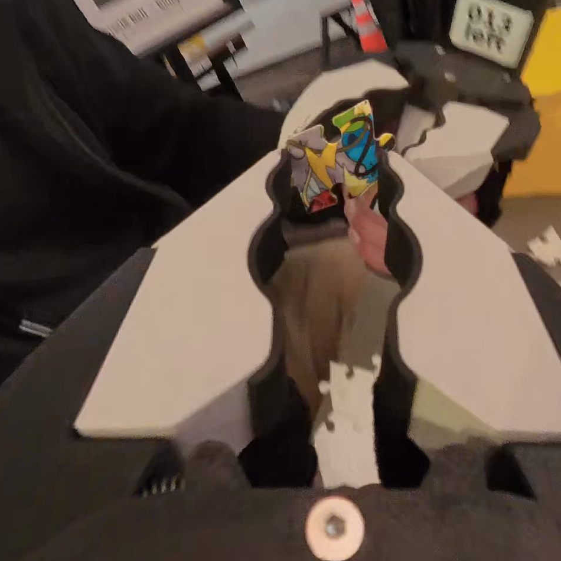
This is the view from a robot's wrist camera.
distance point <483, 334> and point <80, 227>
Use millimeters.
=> A string stretched from point <483, 334> to point <80, 227> would measure 282 mm.
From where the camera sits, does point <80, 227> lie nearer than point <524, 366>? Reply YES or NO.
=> NO
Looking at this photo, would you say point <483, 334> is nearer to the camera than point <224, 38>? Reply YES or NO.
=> YES
